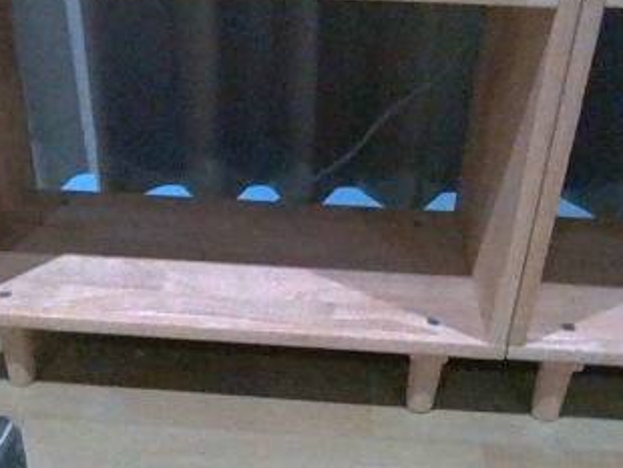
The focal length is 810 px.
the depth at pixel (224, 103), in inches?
Pixel (224, 103) sits about 42.2 in away.
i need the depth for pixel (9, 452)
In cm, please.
Pixel (9, 452) sits about 9.3 cm away.
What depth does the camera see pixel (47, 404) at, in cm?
About 87.8 cm from the camera.
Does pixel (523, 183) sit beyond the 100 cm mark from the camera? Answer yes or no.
No.
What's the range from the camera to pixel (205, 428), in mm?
860 mm, roughly.
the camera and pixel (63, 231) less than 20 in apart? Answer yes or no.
No.
